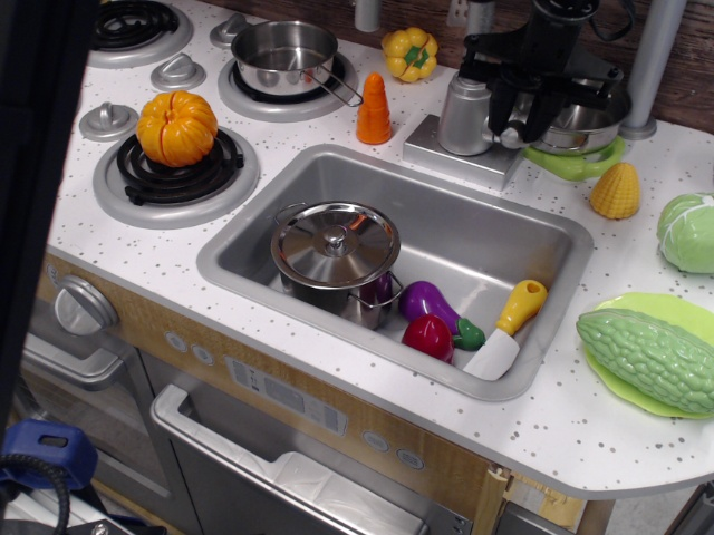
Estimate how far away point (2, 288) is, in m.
0.164
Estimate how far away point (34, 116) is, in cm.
15.0
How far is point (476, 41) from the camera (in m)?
0.447
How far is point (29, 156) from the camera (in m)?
0.154
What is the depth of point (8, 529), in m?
0.266
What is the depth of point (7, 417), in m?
0.185
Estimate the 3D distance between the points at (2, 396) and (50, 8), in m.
0.101
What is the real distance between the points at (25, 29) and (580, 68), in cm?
37.2
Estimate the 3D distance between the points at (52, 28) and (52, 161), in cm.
3.1
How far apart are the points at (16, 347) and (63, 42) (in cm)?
7.9
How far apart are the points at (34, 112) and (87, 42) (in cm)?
2.0
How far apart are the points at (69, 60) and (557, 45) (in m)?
0.339
